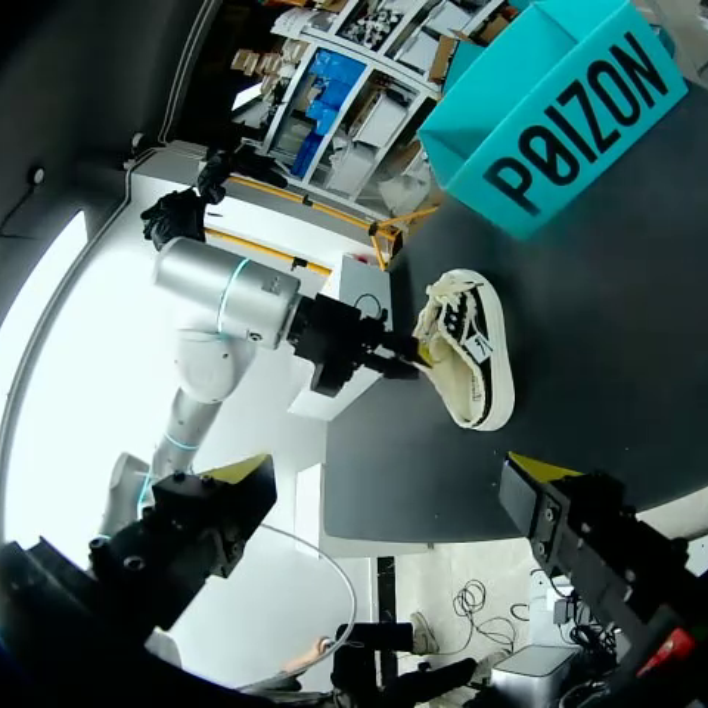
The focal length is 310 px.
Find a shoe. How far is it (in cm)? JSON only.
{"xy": [465, 354], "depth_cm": 35.9}
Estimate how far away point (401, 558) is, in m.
1.567
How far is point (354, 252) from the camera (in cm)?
252.7
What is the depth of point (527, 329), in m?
0.376
